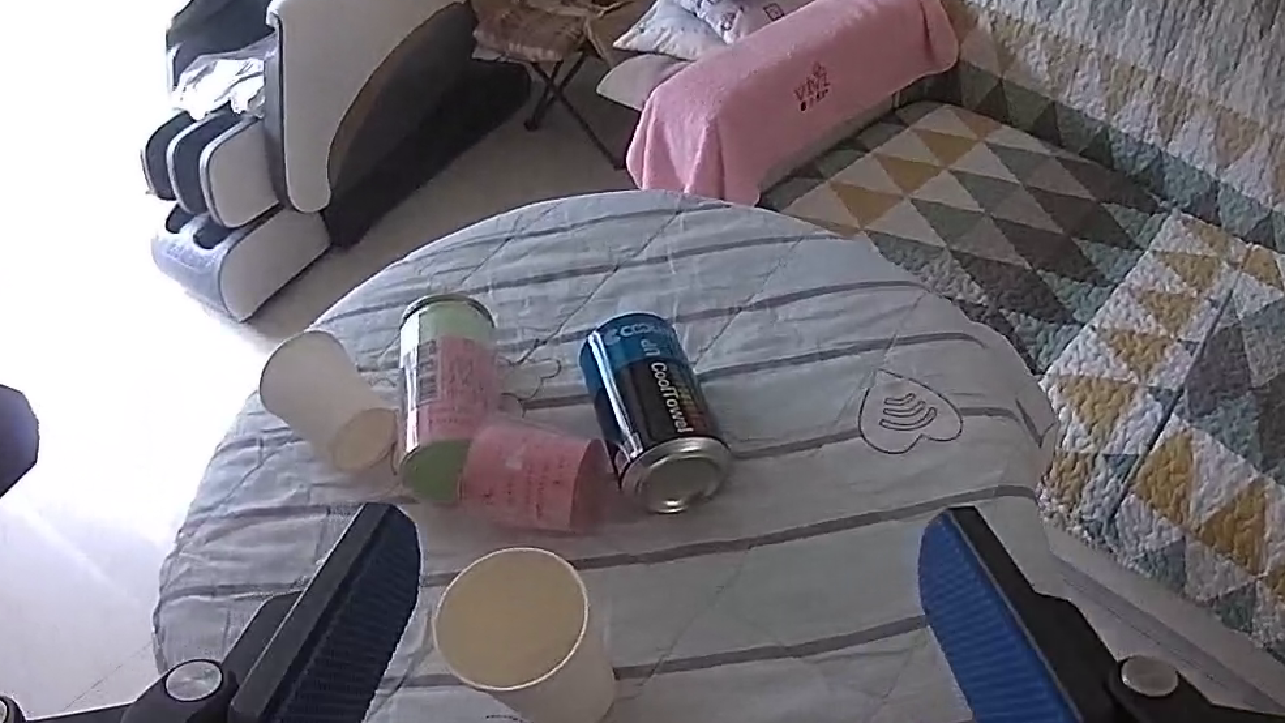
How wide is the blue can located at 655,416, so I know how far to open the claw? Measure in inches. Just the number.
=> 2.4
What's the biggest dimension of the blue can located at 655,416? Measure in inches. Just the number.
=> 4.8
What's farther from the viewpoint: the white paper cup located at 527,634 or the pink cup located at 538,475?
=> pink cup
the green-pink can located at 442,397 vs the round table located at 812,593, which is further away
=> green-pink can
